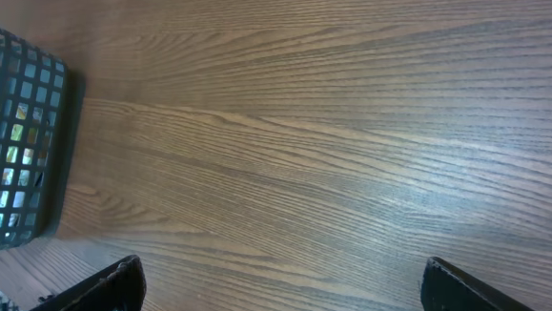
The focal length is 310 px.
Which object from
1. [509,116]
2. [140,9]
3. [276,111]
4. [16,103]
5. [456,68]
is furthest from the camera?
[140,9]

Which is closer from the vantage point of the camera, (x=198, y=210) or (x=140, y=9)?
(x=198, y=210)

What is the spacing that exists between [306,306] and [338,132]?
0.195 metres

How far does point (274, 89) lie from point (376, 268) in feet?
0.797

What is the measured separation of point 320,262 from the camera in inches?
13.08

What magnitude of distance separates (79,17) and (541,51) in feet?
2.656

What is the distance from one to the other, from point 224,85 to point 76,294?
0.398 meters

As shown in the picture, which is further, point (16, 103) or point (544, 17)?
point (16, 103)

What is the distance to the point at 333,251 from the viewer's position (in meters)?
0.327

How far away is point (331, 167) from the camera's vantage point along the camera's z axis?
1.132 feet

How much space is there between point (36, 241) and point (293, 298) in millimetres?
567

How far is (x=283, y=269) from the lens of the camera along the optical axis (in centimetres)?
35.1

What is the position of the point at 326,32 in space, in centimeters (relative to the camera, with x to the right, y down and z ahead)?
(6.2, -14.9, 37.7)

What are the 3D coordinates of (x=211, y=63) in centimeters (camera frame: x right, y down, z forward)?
(-9.6, -13.7, 46.3)

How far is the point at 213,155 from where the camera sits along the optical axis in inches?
16.97

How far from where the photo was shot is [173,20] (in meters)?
0.523

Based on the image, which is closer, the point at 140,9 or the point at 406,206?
the point at 406,206

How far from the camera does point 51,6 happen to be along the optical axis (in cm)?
75.6

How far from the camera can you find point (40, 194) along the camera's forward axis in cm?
55.0

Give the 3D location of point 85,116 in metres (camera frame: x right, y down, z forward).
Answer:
(-0.370, -0.075, 0.603)

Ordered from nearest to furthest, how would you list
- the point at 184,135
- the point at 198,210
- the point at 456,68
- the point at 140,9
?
1. the point at 456,68
2. the point at 198,210
3. the point at 184,135
4. the point at 140,9

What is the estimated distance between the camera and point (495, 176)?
0.884 feet

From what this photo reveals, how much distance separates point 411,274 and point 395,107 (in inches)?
6.57
